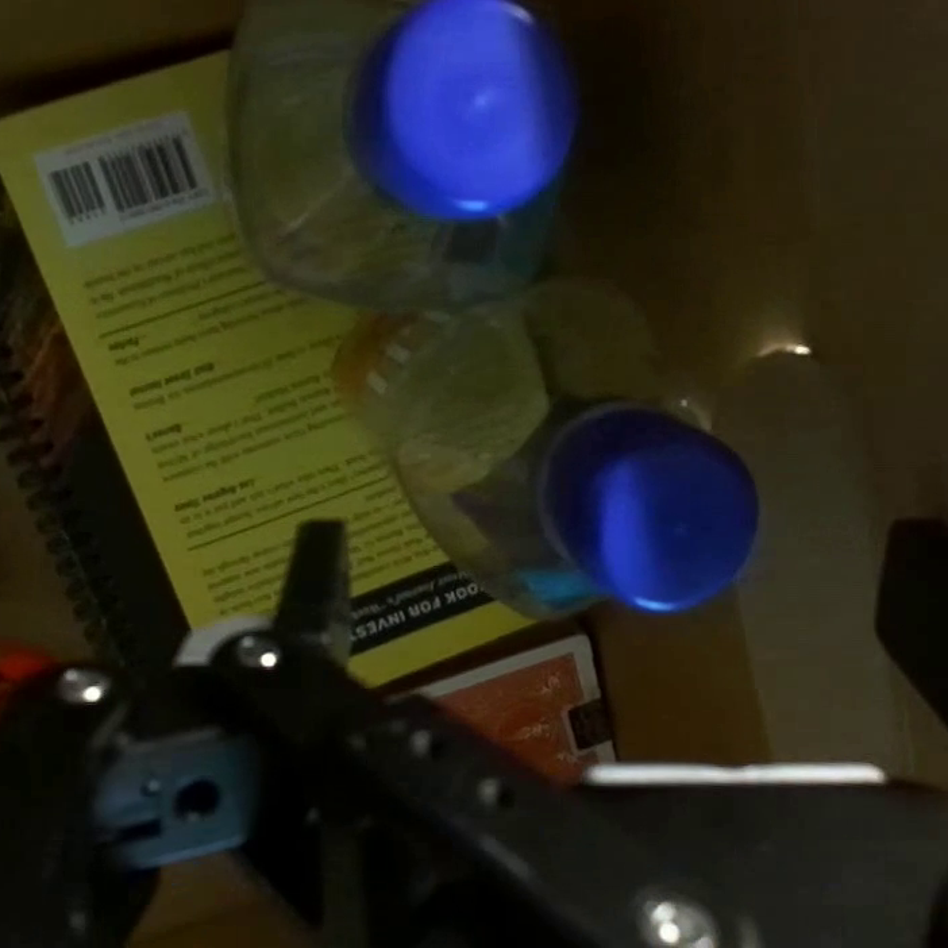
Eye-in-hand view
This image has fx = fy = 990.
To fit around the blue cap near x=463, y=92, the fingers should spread 3 cm.
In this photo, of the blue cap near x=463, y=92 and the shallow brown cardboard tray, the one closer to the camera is the blue cap.
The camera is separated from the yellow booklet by 31 cm.
